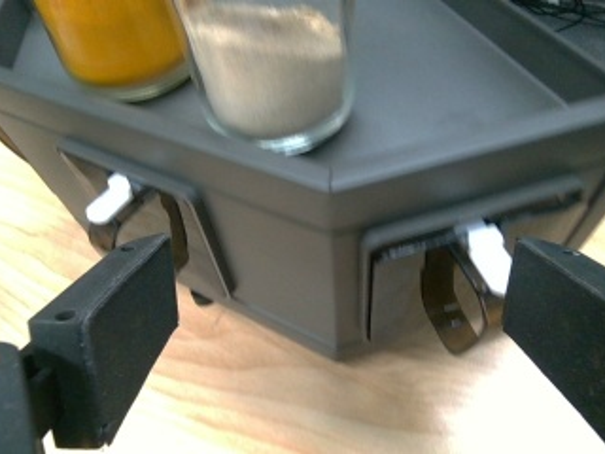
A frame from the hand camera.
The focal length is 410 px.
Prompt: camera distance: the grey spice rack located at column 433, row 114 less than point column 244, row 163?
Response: nope

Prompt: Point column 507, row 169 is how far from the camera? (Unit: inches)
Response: 5.3 inches

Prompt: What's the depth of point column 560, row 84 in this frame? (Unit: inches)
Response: 6.9 inches

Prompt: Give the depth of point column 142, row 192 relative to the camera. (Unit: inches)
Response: 6.5 inches

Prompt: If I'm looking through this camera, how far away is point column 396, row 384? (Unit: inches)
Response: 8.6 inches

